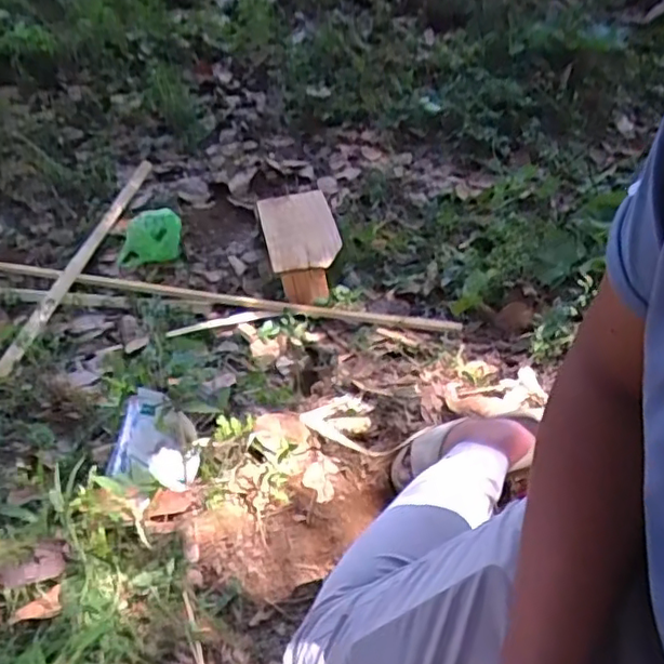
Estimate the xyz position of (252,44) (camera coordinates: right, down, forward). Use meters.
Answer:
(-0.317, -1.146, 2.635)

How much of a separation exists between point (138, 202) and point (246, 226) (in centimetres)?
38.5

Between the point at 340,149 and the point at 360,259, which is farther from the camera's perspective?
the point at 340,149

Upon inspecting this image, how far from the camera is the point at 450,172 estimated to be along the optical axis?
2.115 meters

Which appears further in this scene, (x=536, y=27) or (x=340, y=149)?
(x=536, y=27)

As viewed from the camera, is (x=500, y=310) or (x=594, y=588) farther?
(x=500, y=310)

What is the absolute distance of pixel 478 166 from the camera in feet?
6.974

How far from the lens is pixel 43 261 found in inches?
75.48

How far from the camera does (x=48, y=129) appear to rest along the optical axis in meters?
2.390

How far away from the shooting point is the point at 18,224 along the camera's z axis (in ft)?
6.737

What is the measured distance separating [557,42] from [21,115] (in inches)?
81.25

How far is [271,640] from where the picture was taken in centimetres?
80.0

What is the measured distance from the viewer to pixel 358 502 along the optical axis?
1074 millimetres

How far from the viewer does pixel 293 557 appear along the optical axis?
0.952m

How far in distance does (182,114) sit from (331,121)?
54.1 cm

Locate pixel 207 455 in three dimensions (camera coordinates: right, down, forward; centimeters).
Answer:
(-21.8, 21.6, 115.1)

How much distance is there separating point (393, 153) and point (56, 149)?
117.4 cm

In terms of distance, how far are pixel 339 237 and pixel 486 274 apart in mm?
399

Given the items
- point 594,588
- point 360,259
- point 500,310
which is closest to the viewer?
point 594,588

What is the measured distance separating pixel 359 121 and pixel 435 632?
199.7 centimetres

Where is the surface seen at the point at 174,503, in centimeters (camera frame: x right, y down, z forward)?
(-26.0, 28.4, 109.2)

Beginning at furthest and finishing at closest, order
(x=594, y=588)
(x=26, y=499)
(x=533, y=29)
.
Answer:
(x=533, y=29), (x=26, y=499), (x=594, y=588)

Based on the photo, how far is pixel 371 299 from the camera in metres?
1.701
